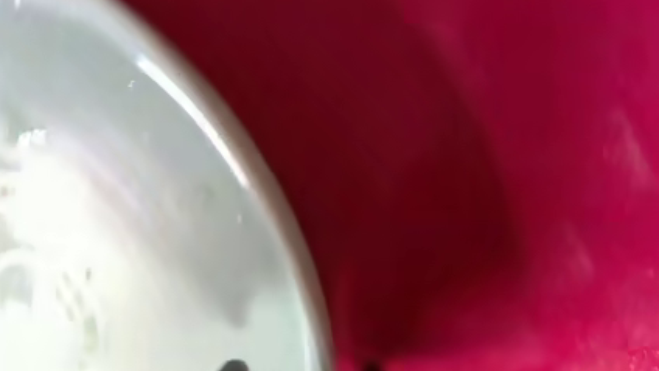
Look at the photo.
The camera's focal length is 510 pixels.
[INFO] estimated depth of the smeared plate at (41, 235): 12.3 cm
[INFO] camera-to-tray at (554, 157) distance: 8.3 cm
[INFO] farther object (the surface at (355, 162) | the surface at (50, 154)): the surface at (50, 154)
[INFO] the surface at (383, 345) camera distance: 10.1 cm
[INFO] Euclidean distance the tray at (554, 157) to the surface at (383, 345): 4.8 cm
[INFO] the surface at (275, 33) camera range: 9.3 cm
